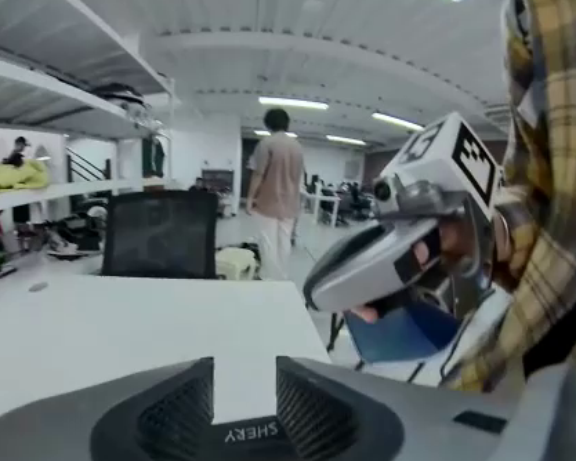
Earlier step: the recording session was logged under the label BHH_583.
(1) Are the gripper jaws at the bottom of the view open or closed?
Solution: Open
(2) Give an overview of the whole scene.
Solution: A bright indoor workspace with a white table in front, a dark mesh-backed chair behind it and shelving on the left. On the right, someone in a plaid shirt holds a grey and white device with black-and-white square markers on it. Another person stands further back facing away, with more desks and chairs in the background under strip lights.
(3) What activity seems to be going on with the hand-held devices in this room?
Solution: Operating or testing hand-held grippers
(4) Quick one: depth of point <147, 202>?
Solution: roughly 0.75 meters
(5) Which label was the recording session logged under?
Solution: The recording session was logged under BHH_583.
